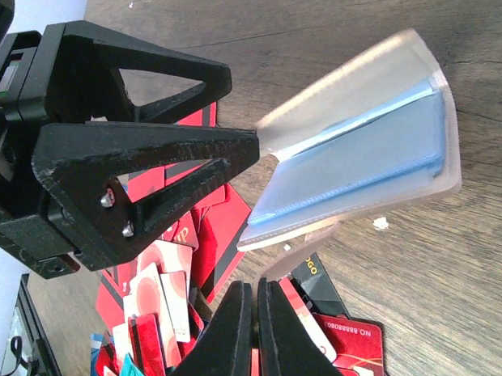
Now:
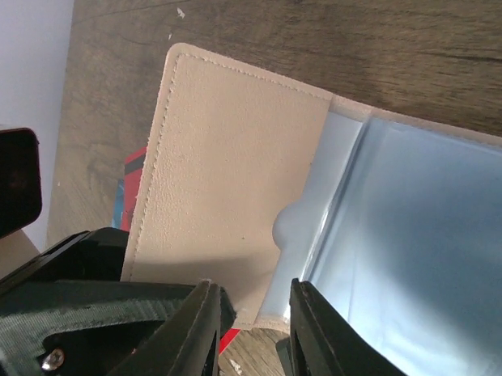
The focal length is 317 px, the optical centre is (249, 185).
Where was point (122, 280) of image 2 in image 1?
moved
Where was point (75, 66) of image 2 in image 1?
hidden
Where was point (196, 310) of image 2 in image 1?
on the gripper
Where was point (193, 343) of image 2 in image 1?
on the gripper
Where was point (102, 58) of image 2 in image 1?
hidden
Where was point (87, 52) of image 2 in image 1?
hidden
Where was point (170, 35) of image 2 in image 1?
hidden
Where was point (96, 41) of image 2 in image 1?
hidden
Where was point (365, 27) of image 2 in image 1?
[306, 70]
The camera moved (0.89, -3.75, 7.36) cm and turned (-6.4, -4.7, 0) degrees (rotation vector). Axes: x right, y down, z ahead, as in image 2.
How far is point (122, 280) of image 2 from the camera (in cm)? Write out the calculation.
Match in image 1: it moved, so can't triangulate
Depth by eye ≈ 11.8 cm
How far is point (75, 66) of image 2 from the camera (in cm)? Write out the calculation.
Match in image 1: hidden, so can't triangulate
Depth by eye ≈ 48.1 cm
